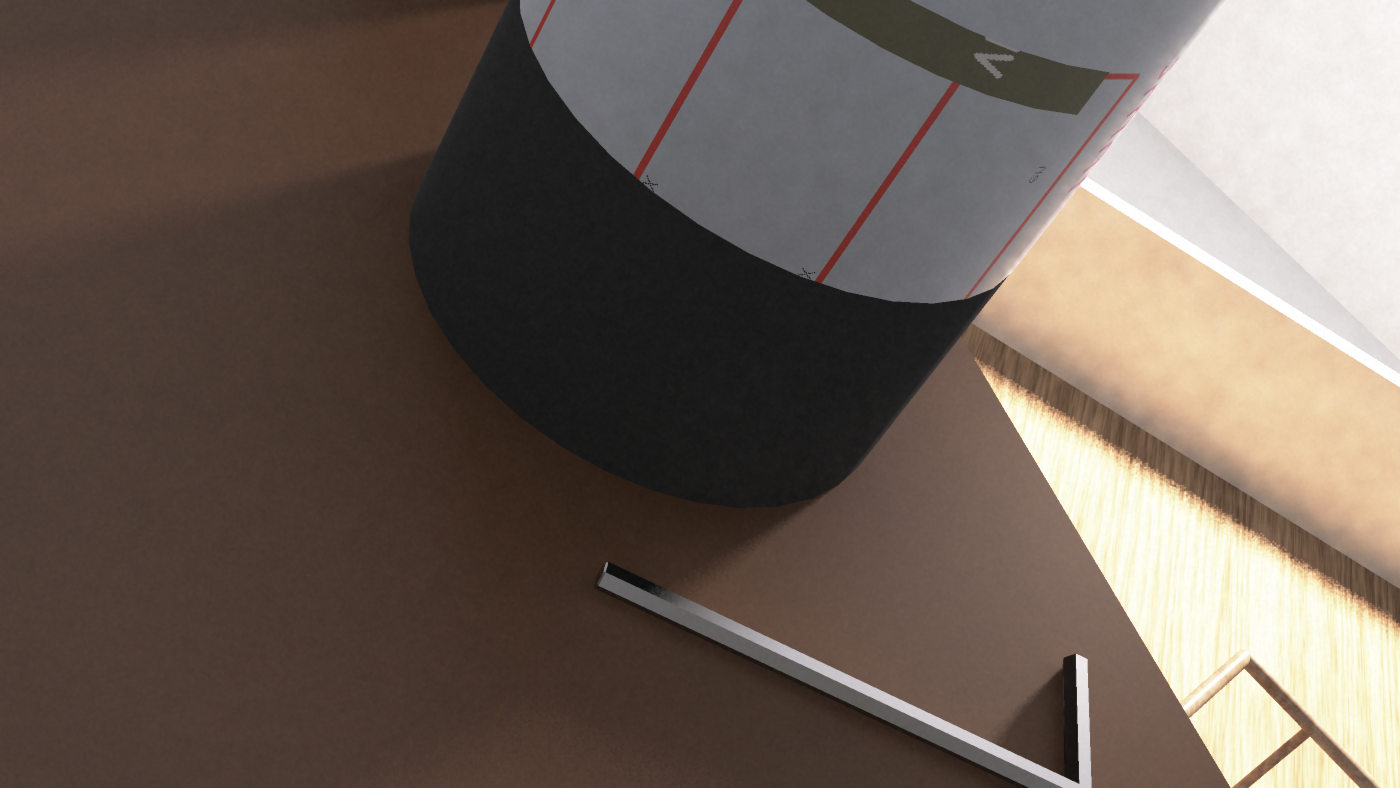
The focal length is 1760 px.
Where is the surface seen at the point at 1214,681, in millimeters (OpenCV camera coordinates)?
(275, 154, 942)

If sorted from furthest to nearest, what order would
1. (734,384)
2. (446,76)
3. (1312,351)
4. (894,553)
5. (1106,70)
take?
(1312,351) > (446,76) > (894,553) > (734,384) > (1106,70)

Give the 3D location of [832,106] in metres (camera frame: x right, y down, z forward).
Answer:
(0.014, -0.031, 0.192)

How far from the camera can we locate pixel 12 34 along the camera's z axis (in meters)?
0.234

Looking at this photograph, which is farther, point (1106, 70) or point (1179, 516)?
point (1179, 516)

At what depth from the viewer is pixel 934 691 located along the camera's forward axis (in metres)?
0.229

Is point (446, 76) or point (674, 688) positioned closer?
point (674, 688)

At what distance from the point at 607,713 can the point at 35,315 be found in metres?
0.080

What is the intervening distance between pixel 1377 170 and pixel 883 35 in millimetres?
3836

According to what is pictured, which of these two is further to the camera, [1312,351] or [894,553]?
[1312,351]

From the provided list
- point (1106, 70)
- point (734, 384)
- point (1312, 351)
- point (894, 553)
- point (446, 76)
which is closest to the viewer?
point (1106, 70)

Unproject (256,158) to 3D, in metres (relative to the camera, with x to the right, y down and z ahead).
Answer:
(-0.060, -0.032, 0.240)

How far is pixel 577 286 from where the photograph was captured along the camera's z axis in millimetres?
215

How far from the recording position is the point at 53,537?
18.3cm

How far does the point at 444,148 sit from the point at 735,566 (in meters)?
0.069

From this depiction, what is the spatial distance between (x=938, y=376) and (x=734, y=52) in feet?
0.332

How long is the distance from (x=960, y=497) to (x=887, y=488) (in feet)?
0.044

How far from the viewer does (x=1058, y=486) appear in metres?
1.407

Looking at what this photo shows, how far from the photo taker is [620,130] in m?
0.204

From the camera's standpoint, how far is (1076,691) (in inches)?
9.34

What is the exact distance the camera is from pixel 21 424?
0.626 ft

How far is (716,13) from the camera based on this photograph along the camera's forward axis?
191mm

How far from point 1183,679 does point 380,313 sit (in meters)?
1.172
